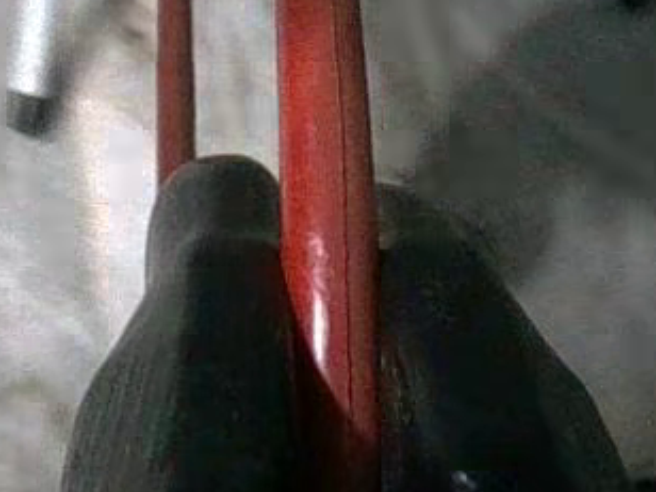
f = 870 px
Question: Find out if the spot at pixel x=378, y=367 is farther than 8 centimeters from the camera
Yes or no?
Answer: No

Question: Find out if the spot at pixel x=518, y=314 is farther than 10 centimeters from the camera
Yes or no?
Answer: No

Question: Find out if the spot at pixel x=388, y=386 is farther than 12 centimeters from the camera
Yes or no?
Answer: No

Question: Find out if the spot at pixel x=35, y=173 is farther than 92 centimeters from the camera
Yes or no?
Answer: No

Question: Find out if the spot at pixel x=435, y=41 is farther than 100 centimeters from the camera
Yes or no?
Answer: No

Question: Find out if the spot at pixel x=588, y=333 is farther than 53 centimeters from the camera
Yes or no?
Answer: Yes

